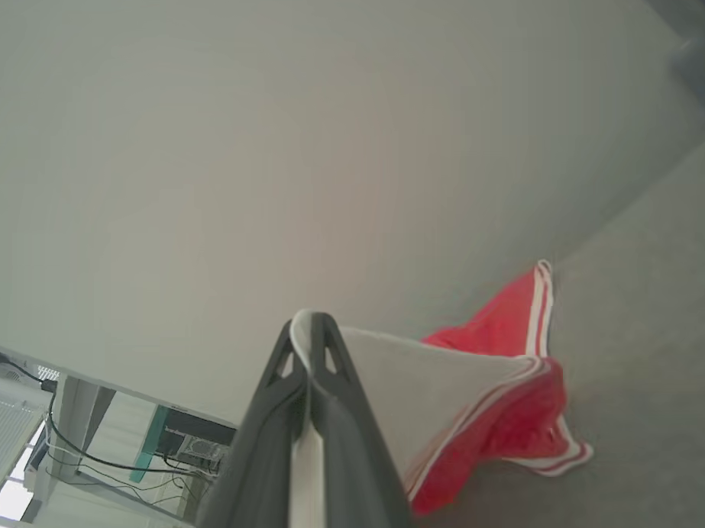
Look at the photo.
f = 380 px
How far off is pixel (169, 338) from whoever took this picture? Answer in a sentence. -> Pixel (169, 338) lies at roughly 590 mm from the camera.
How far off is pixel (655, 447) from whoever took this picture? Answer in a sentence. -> Pixel (655, 447) lies at roughly 190 mm from the camera.
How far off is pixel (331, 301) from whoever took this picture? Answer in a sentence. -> Pixel (331, 301) lies at roughly 539 mm from the camera.
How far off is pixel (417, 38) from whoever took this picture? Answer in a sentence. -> Pixel (417, 38) lies at roughly 358 mm from the camera.
